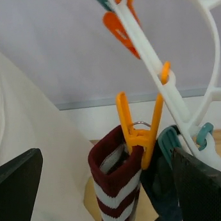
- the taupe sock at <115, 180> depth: 14.7 cm
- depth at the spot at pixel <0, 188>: 9.2 cm
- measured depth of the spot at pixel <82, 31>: 54.8 cm
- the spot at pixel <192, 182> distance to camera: 11.0 cm
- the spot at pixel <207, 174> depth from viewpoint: 10.0 cm
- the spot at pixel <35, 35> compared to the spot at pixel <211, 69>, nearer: The spot at pixel <35, 35>
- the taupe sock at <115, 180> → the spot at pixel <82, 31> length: 45.8 cm
